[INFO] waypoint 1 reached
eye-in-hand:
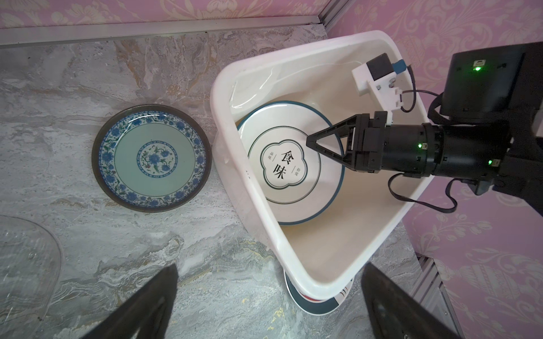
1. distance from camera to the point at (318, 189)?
approx. 307 mm
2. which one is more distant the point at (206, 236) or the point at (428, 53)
the point at (428, 53)
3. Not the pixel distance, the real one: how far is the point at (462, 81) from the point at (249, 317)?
approx. 404 mm
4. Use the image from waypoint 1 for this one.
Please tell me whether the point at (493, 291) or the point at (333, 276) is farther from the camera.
the point at (493, 291)
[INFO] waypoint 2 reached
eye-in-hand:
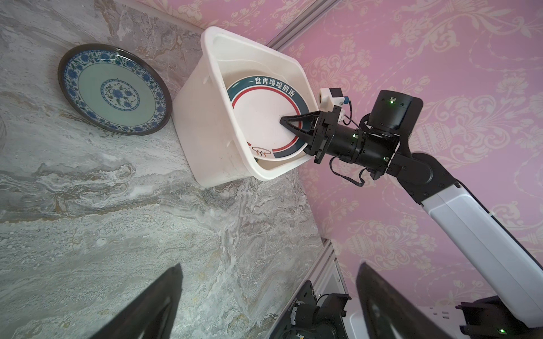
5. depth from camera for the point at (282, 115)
approx. 387 mm
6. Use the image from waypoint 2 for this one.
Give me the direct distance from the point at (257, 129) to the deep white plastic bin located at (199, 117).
approx. 107 mm
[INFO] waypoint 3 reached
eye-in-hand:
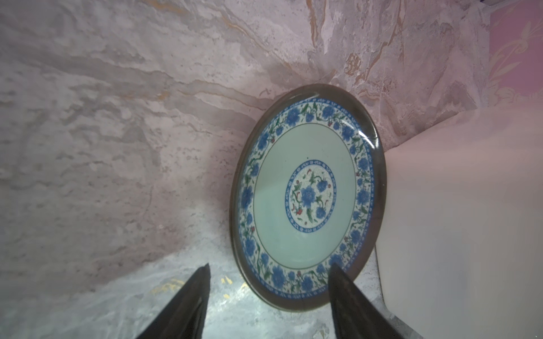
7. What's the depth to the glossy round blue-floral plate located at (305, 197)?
approx. 151 mm
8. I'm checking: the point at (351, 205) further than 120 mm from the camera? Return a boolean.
true
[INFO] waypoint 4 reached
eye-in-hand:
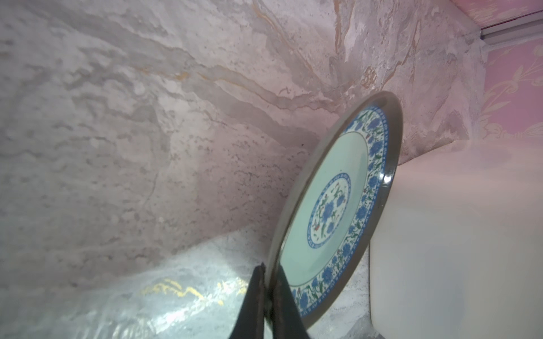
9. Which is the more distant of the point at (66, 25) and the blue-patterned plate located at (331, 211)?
the blue-patterned plate located at (331, 211)
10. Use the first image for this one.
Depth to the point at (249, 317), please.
approx. 316 mm
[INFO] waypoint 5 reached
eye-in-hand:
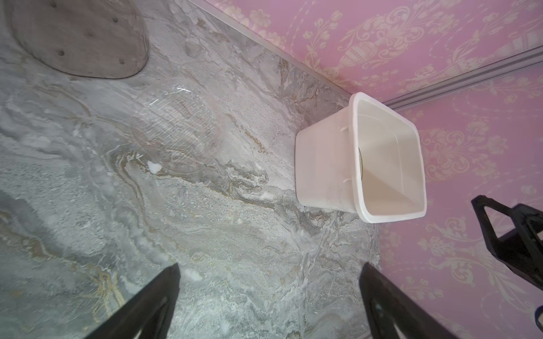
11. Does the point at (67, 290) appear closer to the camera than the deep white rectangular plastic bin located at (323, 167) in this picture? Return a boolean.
true
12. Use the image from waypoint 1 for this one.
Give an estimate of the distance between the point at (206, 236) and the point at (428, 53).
approx. 569 mm
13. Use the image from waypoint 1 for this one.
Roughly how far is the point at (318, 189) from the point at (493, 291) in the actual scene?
approx. 565 mm
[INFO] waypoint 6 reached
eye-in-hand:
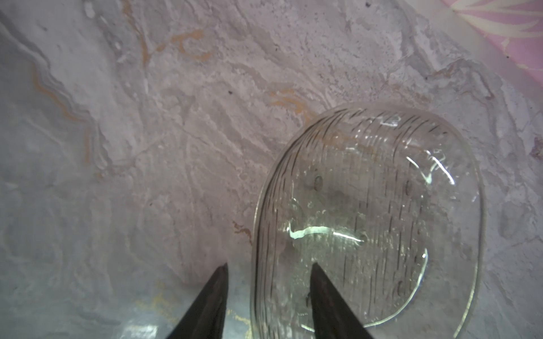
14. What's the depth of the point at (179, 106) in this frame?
approx. 91 mm
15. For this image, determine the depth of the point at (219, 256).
approx. 98 mm
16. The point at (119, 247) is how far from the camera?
approx. 86 mm
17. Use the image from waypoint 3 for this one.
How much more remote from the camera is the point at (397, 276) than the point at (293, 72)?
approx. 56 mm
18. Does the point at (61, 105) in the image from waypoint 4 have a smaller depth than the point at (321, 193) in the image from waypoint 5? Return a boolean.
true
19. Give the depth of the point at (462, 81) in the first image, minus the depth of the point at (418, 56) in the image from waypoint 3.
-48 mm
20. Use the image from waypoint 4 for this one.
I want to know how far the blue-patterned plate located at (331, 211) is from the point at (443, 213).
approx. 82 mm
